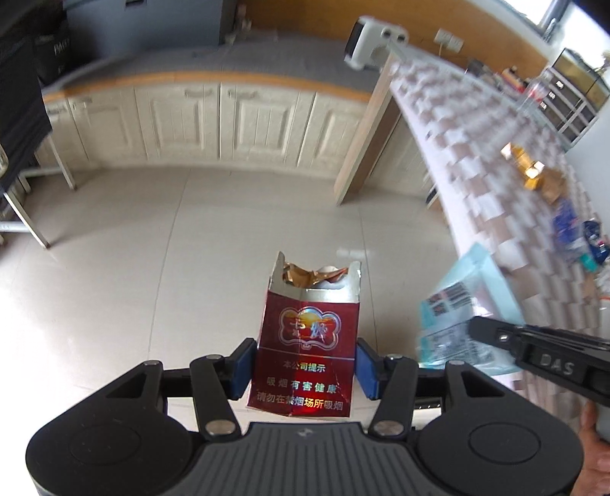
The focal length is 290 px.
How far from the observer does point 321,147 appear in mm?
1108

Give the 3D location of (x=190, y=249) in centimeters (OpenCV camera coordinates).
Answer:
(-42.4, -11.0, 100.0)

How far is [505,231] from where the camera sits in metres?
0.298

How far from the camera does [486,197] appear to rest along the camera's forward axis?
327 mm

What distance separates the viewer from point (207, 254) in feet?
3.298

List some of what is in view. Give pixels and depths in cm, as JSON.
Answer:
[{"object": "torn red cigarette pack", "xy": [307, 336], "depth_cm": 13.7}, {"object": "checkered table", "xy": [496, 183], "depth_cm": 33.7}, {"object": "gold wrapper", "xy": [524, 162], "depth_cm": 37.5}]

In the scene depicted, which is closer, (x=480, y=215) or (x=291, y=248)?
(x=480, y=215)

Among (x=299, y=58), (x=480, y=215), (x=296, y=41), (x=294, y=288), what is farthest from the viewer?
(x=296, y=41)

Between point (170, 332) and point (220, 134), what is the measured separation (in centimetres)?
79.1

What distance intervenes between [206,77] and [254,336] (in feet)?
2.974

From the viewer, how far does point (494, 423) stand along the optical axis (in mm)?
54

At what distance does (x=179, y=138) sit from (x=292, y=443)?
125.3 cm

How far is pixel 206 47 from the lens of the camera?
0.787m

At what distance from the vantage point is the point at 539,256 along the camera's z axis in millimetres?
292

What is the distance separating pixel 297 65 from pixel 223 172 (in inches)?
23.18

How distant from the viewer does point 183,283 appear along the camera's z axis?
3.079ft

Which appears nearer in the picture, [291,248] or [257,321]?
[257,321]

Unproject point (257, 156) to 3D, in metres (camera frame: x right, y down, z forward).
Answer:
(-0.206, -0.531, 1.147)
